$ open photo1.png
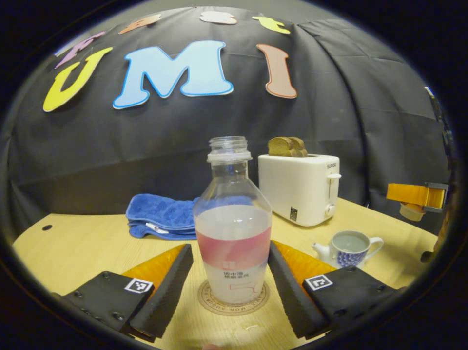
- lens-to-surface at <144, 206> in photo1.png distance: 13.9 in
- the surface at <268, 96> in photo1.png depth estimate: 16.8 in
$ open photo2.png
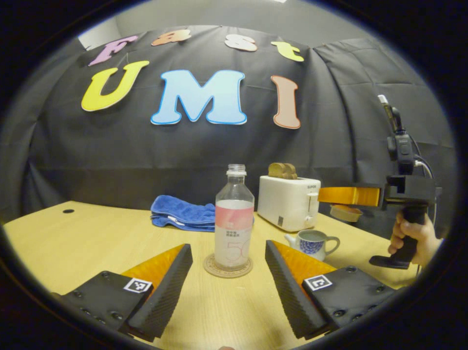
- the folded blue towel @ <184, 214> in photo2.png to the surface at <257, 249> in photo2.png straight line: 10.3 in
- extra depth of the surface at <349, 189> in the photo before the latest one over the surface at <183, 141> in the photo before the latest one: 3.5 in
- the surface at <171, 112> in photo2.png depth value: 20.5 in
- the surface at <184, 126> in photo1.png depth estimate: 15.0 in
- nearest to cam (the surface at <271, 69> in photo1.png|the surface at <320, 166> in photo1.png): The surface at <320, 166> in photo1.png
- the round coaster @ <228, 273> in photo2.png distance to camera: 8.4 in
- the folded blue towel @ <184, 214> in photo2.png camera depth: 18.1 in
